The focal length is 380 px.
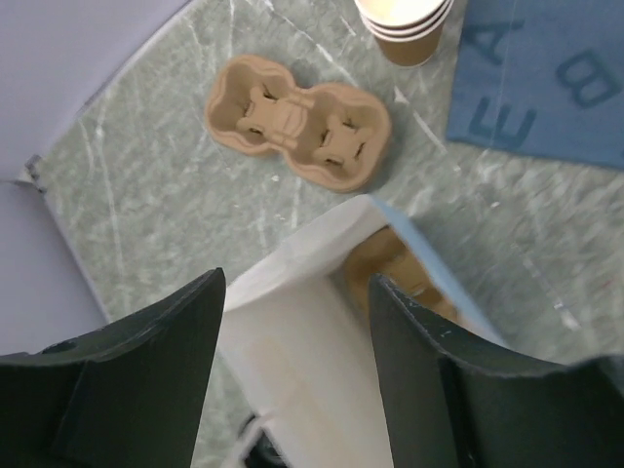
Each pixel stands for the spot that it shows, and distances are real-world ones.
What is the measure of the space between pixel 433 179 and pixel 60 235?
56.9cm

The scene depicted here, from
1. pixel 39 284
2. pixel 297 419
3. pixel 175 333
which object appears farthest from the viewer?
pixel 39 284

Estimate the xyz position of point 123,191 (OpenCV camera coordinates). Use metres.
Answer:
(-0.274, -0.066, 0.555)

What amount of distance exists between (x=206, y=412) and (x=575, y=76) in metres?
0.584

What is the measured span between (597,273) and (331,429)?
0.322 meters

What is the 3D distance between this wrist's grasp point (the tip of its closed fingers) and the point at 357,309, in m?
0.307

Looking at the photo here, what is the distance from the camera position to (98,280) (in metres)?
0.566

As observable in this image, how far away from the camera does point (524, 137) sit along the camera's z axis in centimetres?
39.2

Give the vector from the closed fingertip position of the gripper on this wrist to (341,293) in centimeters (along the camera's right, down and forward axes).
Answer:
(4.2, 4.9, 29.3)

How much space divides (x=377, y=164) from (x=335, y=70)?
15.0 cm

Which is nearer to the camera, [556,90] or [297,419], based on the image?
[297,419]

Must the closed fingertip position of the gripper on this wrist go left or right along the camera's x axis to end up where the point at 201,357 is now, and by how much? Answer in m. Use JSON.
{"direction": "left", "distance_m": 0.029}

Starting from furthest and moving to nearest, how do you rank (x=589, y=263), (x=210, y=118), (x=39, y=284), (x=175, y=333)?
(x=39, y=284) > (x=210, y=118) > (x=589, y=263) > (x=175, y=333)

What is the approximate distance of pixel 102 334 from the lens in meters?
0.085

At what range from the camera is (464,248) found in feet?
1.369

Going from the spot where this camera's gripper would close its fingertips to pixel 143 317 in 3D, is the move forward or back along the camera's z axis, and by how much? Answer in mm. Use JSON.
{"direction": "back", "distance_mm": 52}

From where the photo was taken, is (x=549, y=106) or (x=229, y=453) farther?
(x=229, y=453)

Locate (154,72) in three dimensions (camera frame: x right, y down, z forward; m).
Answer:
(-0.224, -0.235, 0.542)

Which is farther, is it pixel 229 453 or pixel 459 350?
pixel 229 453

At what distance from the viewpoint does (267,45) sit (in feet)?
1.610

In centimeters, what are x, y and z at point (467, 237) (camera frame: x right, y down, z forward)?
(17.2, 0.1, 41.7)

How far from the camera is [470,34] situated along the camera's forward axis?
416 millimetres

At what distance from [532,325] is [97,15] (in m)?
0.630

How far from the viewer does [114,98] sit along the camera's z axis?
0.563 m

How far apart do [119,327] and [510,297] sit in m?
0.408

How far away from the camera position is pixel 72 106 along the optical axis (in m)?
0.578

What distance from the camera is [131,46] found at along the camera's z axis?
545 millimetres
